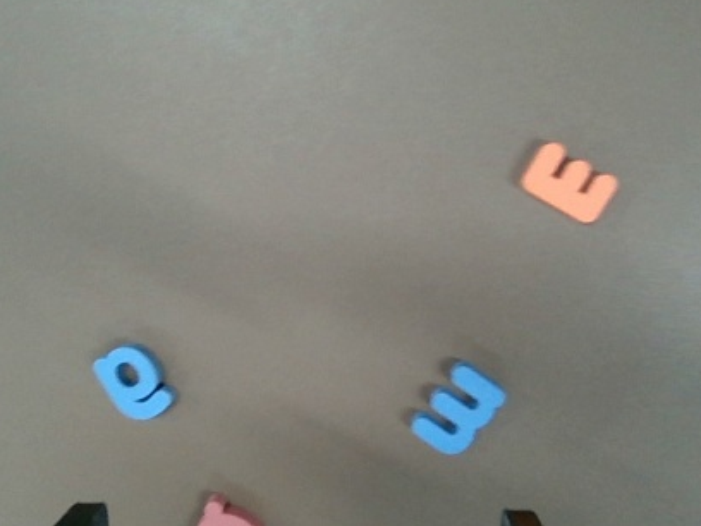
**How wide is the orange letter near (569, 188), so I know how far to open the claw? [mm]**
20 mm

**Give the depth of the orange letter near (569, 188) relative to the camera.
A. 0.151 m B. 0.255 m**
B

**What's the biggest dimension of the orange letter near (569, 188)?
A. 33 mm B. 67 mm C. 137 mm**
A

